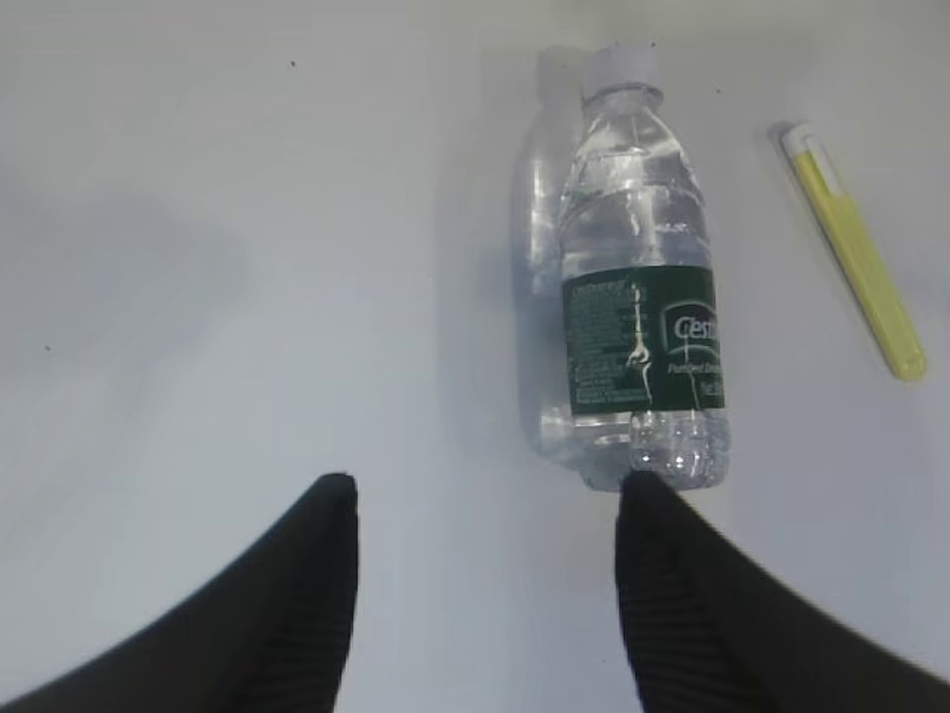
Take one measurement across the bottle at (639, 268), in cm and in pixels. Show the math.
True span ≈ 5.6 cm
Endpoints: (561, 274), (709, 263)
Span in pixels = √((709 - 561)² + (274 - 263)²) = 148 px
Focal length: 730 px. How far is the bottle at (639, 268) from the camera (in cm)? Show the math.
Distance from the camera = focal length × true span / span in pixels = 730 × 5.6 / 148 = 27.6 cm
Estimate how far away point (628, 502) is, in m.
0.110
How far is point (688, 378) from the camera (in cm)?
26.5
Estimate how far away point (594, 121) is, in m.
0.298
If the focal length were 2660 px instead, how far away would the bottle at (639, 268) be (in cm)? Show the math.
Distance from the camera = focal length × true span / span in pixels = 2660 × 5.6 / 148 = 100.6 cm
